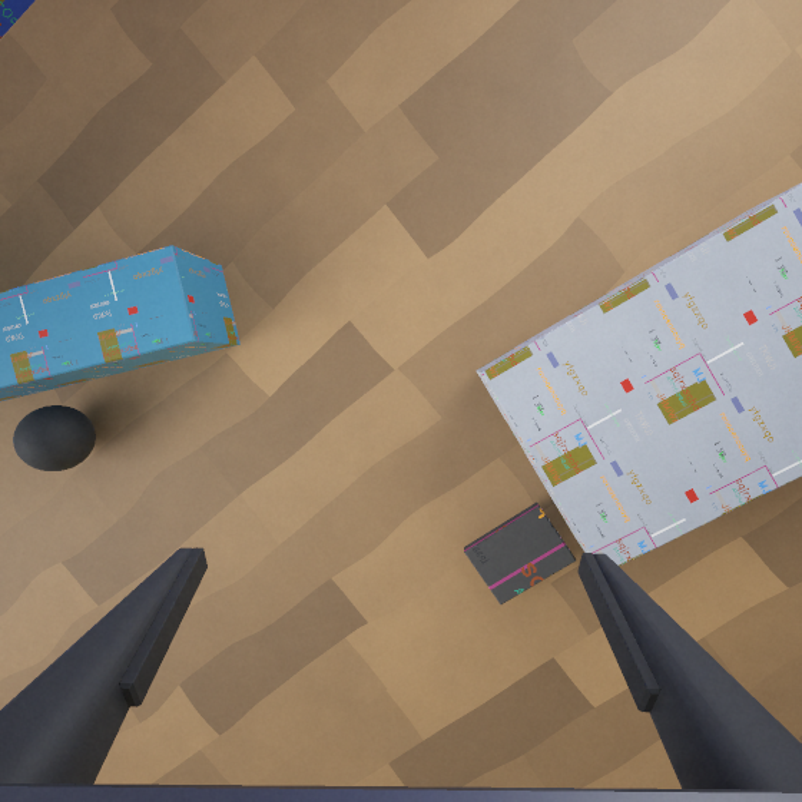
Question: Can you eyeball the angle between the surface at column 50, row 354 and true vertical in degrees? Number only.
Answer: 90

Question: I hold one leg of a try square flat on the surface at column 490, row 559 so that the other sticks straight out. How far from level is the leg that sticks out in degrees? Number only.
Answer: 90

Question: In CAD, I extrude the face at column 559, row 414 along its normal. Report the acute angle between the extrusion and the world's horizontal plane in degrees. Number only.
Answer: 90

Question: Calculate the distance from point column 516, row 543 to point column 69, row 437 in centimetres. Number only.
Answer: 26.4

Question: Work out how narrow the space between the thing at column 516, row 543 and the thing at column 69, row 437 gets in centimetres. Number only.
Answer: 23.3

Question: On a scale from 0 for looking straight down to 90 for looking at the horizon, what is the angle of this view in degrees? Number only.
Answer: 8

